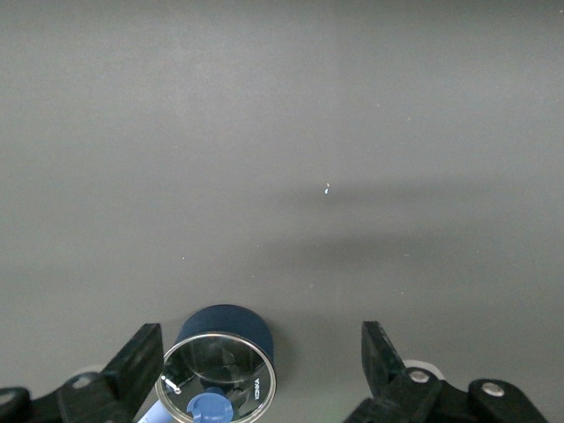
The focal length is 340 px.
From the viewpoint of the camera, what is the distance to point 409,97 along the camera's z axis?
0.46m

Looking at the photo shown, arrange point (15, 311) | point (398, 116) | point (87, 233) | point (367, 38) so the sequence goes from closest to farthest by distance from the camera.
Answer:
point (367, 38)
point (398, 116)
point (87, 233)
point (15, 311)

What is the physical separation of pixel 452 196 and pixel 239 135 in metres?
0.32

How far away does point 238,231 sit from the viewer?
1.683 ft

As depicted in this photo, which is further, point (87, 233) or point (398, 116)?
point (87, 233)

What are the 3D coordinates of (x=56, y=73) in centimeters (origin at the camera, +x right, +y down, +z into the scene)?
(-30.1, -18.7, 44.6)

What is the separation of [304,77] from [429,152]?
206 mm

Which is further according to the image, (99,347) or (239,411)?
(99,347)

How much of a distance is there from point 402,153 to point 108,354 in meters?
0.57

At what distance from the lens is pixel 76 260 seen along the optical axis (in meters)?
0.52

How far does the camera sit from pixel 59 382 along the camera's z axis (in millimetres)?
583

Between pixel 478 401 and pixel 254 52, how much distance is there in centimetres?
44.8

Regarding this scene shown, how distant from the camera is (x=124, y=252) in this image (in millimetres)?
519

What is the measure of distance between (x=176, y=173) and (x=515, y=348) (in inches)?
24.70

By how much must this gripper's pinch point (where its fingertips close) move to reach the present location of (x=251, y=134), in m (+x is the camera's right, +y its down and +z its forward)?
(-0.036, -0.174, 0.309)

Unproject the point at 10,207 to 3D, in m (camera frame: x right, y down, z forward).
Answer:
(-0.402, -0.011, 0.496)

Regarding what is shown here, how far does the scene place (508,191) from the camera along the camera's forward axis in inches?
19.78

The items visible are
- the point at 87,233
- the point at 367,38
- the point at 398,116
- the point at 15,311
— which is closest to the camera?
the point at 367,38

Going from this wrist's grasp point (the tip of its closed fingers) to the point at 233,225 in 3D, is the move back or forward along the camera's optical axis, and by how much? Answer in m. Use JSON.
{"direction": "forward", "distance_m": 0.346}

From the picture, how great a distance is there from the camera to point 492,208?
1.672ft

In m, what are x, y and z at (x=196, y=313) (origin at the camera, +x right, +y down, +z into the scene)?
(-0.143, 0.158, 0.549)

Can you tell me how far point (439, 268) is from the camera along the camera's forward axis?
0.54 metres

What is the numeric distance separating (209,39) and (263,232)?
0.892 feet

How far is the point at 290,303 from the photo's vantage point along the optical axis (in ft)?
1.80

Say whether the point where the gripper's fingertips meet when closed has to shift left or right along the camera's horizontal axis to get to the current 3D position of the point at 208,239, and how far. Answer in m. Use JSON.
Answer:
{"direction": "left", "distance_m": 0.105}

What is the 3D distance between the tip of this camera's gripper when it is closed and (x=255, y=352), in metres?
0.36
